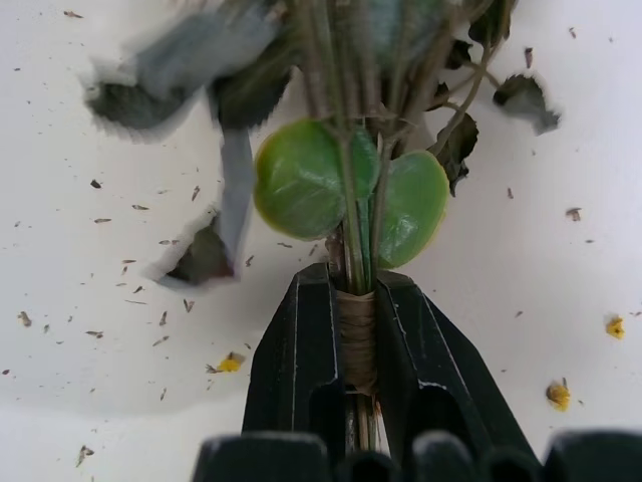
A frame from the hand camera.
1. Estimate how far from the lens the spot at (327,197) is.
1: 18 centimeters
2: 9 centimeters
2: 9 centimeters
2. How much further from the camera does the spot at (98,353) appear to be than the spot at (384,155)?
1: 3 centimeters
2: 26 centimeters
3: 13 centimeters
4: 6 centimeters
1: 3 centimeters
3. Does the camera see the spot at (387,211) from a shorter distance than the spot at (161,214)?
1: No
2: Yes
2: Yes
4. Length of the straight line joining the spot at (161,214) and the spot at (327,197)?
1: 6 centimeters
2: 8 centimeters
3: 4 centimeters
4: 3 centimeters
1: 6 centimeters
